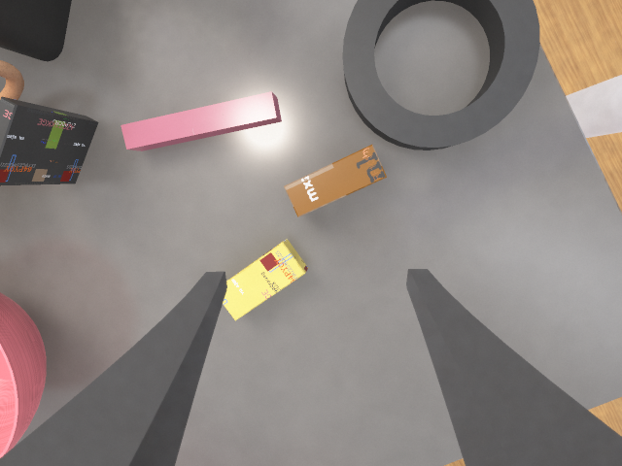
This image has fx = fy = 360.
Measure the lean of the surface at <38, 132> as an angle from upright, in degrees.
0 degrees
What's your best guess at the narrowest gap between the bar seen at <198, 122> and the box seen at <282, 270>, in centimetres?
8.3 cm
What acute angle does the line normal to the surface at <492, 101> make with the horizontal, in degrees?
90 degrees
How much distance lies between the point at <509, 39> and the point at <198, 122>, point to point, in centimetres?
20.0 cm
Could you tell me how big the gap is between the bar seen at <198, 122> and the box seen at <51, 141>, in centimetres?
3.0 cm
